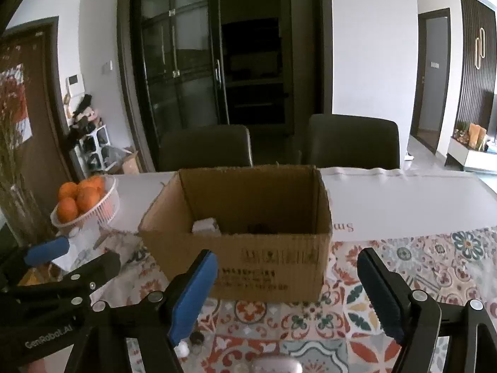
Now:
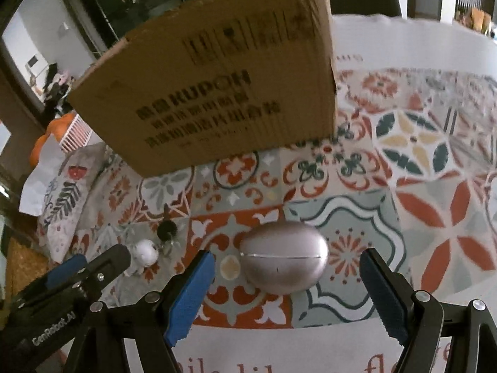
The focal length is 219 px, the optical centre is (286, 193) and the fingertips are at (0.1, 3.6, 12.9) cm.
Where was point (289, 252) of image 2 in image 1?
[280, 369]
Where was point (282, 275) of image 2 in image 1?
out of view
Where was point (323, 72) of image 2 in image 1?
[317, 277]
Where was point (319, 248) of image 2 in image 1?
[297, 368]
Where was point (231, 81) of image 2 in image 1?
[263, 273]
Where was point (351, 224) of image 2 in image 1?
[318, 357]
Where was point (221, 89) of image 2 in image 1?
[256, 274]
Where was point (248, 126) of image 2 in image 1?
[265, 291]
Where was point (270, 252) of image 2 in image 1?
[267, 366]
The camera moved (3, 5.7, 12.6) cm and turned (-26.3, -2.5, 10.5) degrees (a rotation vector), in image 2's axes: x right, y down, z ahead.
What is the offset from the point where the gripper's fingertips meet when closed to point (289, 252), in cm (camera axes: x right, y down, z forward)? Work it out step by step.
Same point in image 1: (280, 369)
Lens distortion: too large to triangulate
Depth ≈ 13.2 cm
Right of the camera = (x − centre x) × depth ÷ focal length = (289 − 286) × 13.2 ÷ 219 = 0.2 cm
Down from the camera = (y − centre y) × depth ÷ focal length = (252 − 193) × 13.2 ÷ 219 = 3.6 cm
From the fingertips = (right, down, depth) − fingertips = (0.2, 3.6, 13.2) − (0.1, 3.6, 12.9) = (0.1, 0.0, 0.3) cm
Would the fingertips close on that exact spot? yes
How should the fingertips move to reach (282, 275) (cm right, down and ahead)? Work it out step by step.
Same point in image 1: out of view, so can't triangulate
Depth ≈ 12.9 cm
Right of the camera ≈ -0.2 cm
Down from the camera ≈ 5.1 cm
From the fingertips = (right, down, depth) − fingertips = (-0.2, 5.1, 12.9) − (0.1, 3.6, 12.9) = (-0.3, 1.5, 0.0) cm
Would the fingertips close on that exact spot? maybe
